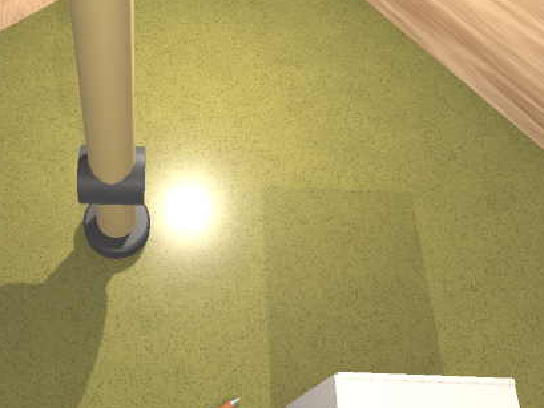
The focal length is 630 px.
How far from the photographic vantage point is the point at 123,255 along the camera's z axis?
0.86m

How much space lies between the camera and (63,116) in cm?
94.4

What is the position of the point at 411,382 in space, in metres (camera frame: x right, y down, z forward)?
(0.128, 0.167, 0.639)

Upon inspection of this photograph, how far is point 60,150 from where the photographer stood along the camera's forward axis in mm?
918

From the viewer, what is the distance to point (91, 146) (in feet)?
2.12

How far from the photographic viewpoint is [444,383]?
645mm

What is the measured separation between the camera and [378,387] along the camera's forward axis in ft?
2.07

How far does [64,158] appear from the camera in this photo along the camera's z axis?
914 millimetres

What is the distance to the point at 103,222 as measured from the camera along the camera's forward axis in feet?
2.64

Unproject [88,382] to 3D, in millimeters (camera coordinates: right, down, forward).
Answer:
(-234, 228, 793)

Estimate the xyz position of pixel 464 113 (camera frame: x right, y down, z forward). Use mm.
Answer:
(308, -149, 1080)

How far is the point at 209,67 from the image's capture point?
103.2 cm
